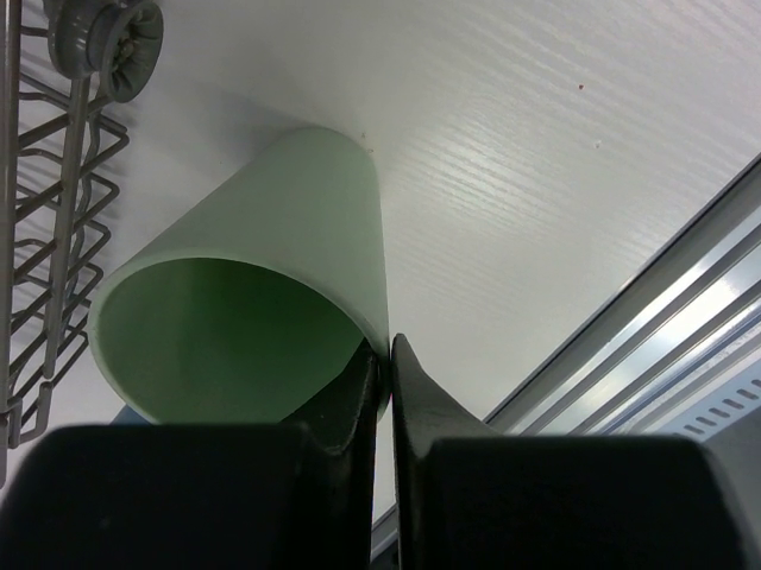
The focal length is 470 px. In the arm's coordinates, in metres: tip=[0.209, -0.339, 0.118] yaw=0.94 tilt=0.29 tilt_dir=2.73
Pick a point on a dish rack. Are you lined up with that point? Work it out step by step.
Dish rack: at (56, 190)
Where the gripper would land: (397, 204)
Gap right in the image ≈ -0.130 m
Gap up in the image ≈ 0.032 m
Image right, in the arm's axes = (cos(yaw), sin(yaw)) = (cos(0.94), sin(0.94)) = (0.590, 0.808)
Image up, in the arm's axes = (-sin(yaw), cos(yaw)) = (-0.808, 0.590)
Move = gap right × image right + gap up × image up = -0.130 × (0.590, 0.808) + 0.032 × (-0.808, 0.590) = (-0.103, -0.086) m
New position = tip + move = (0.209, -0.339) + (-0.103, -0.086) = (0.106, -0.425) m
Length of the move = √((-0.103)² + (-0.086)²) = 0.134 m
Lined up (within 0.02 m)? 0.134 ≥ 0.02, so no
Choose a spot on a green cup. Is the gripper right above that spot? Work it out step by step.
Green cup: at (250, 303)
Where the gripper would land: (397, 204)
Gap right in the image ≈ -0.062 m
Gap up in the image ≈ -0.020 m
Image right, in the arm's axes = (cos(yaw), sin(yaw)) = (cos(0.94), sin(0.94)) = (0.590, 0.808)
Image up, in the arm's axes = (-sin(yaw), cos(yaw)) = (-0.808, 0.590)
Move = gap right × image right + gap up × image up = -0.062 × (0.590, 0.808) + (-0.020) × (-0.808, 0.590) = (-0.020, -0.062) m
New position = tip + move = (0.209, -0.339) + (-0.020, -0.062) = (0.189, -0.401) m
Length of the move = √((-0.020)² + (-0.062)²) = 0.065 m
Lined up (within 0.02 m)? 0.065 ≥ 0.02, so no
